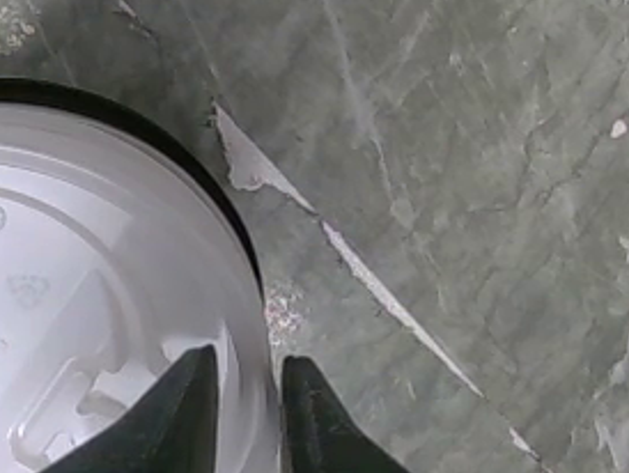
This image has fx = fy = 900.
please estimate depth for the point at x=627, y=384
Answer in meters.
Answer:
0.243 m
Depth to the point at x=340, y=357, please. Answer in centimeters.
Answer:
22.2 cm
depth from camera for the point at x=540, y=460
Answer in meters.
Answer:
0.243 m
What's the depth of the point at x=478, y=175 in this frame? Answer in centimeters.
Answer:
21.7 cm
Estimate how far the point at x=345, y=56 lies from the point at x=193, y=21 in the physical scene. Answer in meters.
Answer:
0.034 m
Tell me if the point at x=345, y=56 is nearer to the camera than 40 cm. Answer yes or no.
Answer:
yes
